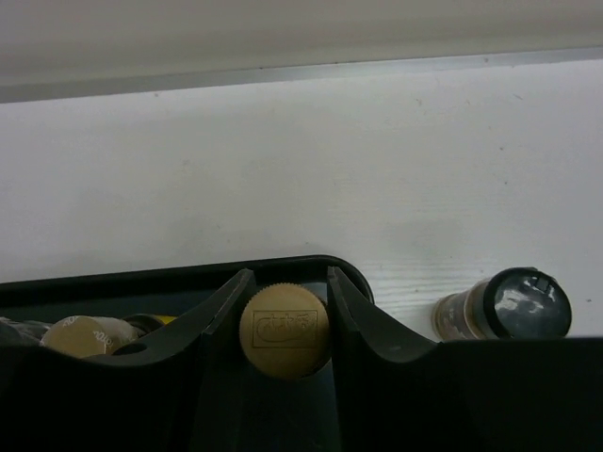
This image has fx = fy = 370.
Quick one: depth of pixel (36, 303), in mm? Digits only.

297

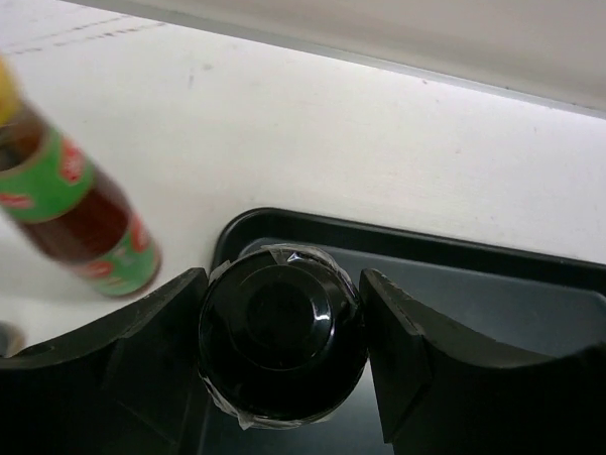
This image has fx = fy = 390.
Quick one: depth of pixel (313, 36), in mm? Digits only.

411

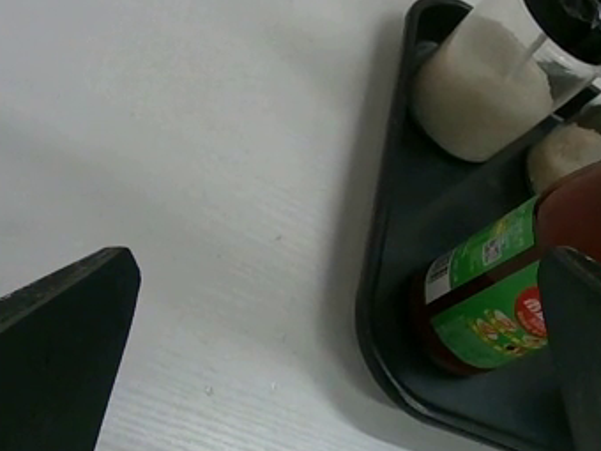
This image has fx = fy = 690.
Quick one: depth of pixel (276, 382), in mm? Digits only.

257

